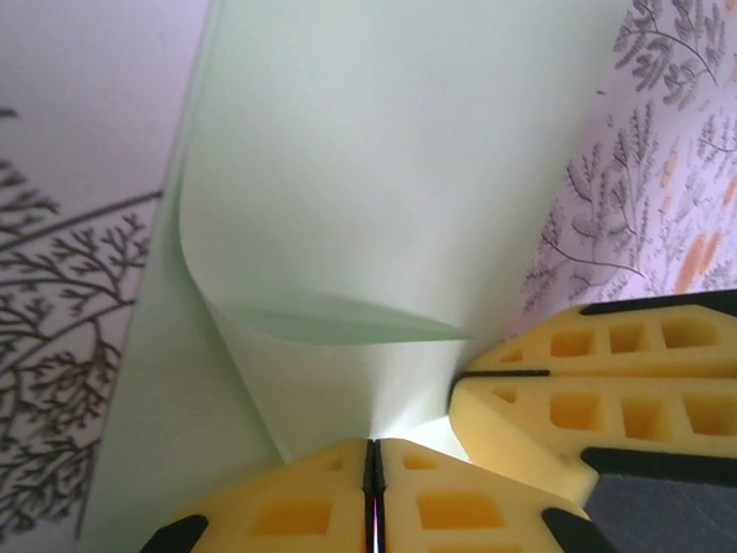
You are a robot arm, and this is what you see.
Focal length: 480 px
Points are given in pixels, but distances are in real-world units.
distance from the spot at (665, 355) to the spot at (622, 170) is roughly 3 inches
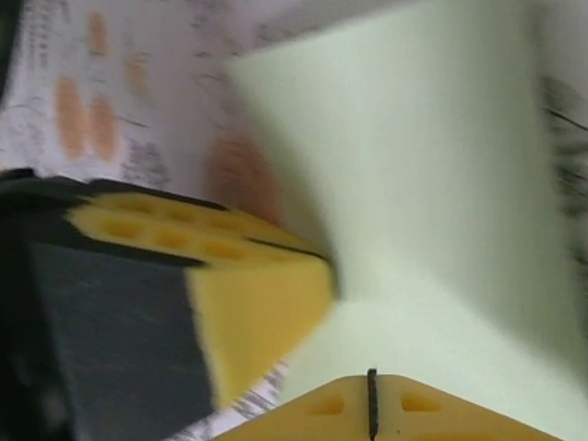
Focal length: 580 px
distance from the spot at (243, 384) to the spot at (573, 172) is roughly 3 inches
